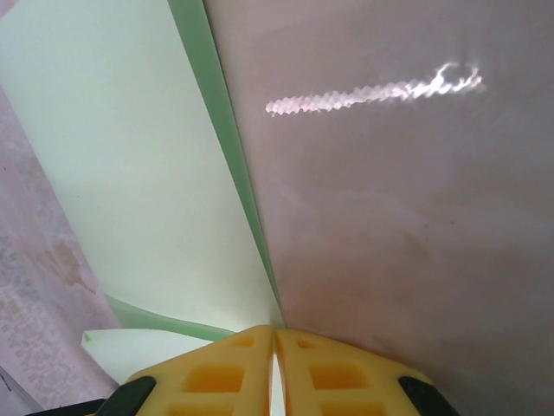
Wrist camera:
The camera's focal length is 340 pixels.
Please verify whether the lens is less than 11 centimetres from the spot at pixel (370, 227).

yes

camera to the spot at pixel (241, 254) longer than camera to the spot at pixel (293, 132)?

yes

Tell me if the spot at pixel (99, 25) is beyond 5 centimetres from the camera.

yes

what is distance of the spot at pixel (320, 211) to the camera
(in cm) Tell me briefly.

Approximately 6.9 centimetres.

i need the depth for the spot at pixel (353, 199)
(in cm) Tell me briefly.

Roughly 6.3 centimetres from the viewpoint.

